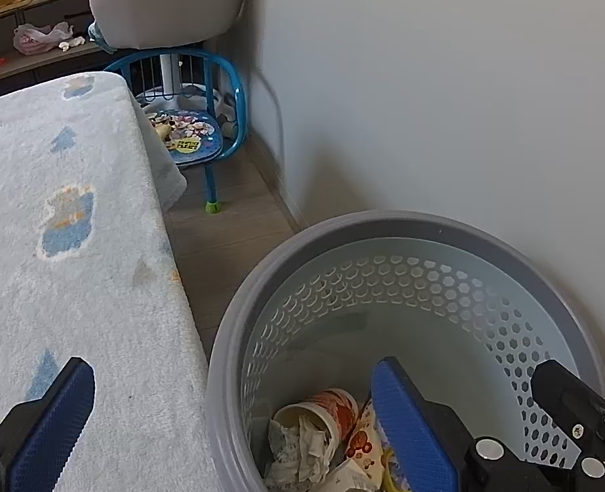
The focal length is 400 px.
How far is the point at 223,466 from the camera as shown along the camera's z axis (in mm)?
160

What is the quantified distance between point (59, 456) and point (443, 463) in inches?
3.30

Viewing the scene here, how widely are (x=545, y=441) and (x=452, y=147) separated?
312mm

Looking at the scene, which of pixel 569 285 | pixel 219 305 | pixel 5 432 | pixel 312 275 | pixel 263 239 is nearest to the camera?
pixel 5 432

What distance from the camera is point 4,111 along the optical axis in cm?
43.1

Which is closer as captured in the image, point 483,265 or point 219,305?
point 483,265

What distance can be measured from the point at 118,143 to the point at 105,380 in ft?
0.850

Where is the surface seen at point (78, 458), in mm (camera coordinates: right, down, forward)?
(-116, 115, 170)

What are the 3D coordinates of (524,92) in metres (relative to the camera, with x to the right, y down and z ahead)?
(0.207, -0.139, 0.308)

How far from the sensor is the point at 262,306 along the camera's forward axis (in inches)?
9.22

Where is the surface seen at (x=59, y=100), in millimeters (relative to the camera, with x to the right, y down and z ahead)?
(-318, -204, 448)

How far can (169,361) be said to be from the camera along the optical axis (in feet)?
0.724

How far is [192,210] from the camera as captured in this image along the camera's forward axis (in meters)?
0.969

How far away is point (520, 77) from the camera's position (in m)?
0.307

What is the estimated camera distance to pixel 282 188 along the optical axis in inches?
38.80

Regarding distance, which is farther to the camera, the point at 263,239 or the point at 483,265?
the point at 263,239

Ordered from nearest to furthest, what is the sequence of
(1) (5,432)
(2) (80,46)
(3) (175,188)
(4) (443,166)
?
(1) (5,432) < (4) (443,166) < (3) (175,188) < (2) (80,46)

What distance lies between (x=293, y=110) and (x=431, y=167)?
1.391 feet

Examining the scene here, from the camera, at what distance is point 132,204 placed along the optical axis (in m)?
0.311

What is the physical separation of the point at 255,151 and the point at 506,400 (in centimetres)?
95.2

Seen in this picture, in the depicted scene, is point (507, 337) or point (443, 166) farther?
point (443, 166)

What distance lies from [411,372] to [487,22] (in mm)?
354

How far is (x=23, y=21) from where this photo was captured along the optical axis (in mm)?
1056
